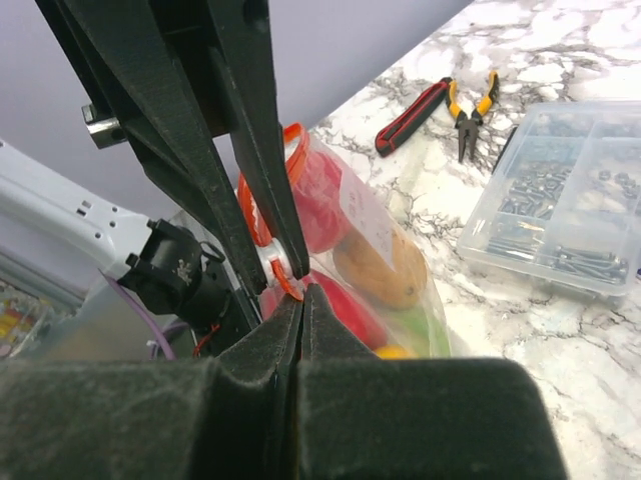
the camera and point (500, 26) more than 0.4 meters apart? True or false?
true
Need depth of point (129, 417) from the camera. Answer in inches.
1.2 inches
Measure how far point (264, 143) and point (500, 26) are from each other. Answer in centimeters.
66.3 centimeters
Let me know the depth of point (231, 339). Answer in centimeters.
47.6 centimeters
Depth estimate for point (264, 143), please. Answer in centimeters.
12.0 centimeters
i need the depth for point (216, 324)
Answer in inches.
19.7 inches
